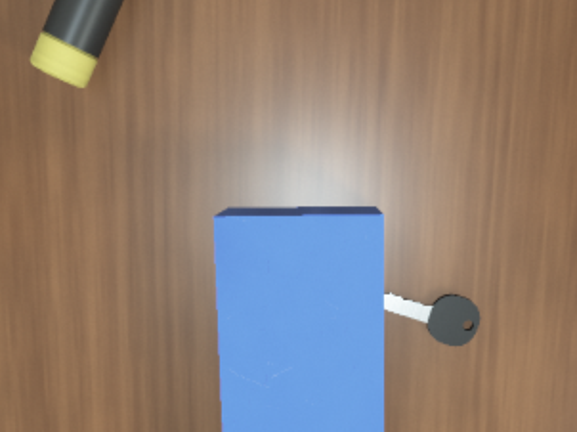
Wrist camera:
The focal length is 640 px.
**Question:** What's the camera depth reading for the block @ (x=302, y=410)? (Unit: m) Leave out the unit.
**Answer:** 0.20

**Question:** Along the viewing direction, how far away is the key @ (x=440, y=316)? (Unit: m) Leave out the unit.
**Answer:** 0.23

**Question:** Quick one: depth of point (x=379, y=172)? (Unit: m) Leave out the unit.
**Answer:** 0.23

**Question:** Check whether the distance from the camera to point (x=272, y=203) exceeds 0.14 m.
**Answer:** Yes

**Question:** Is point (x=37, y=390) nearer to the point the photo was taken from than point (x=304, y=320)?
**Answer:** No

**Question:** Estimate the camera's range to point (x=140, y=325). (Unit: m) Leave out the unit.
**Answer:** 0.24

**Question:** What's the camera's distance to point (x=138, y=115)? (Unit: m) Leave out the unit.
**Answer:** 0.23

